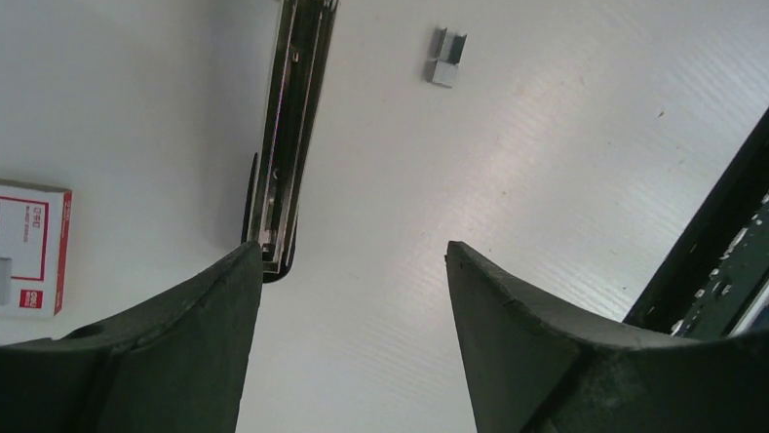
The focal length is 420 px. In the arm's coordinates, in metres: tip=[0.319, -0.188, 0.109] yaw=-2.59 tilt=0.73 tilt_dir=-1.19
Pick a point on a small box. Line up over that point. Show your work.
Small box: at (21, 209)
Going straight down, the gripper lands at: (330, 204)
Gap right in the image ≈ -0.156 m
Gap up in the image ≈ 0.004 m
Image right, in the arm's axes = (cos(yaw), sin(yaw)) = (cos(-2.59), sin(-2.59)) = (-0.852, -0.524)
Image up, in the arm's axes = (-sin(yaw), cos(yaw)) = (0.524, -0.852)
Move = gap right · image right + gap up · image up = -0.156 · (-0.852, -0.524) + 0.004 · (0.524, -0.852) = (0.135, 0.078) m
Goal = tip + move = (0.319, -0.188) + (0.135, 0.078) = (0.454, -0.110) m
Length of the move = √(0.135² + 0.078²) = 0.156 m
Lined up already (within 0.02 m)? 0.156 ≥ 0.02, so no
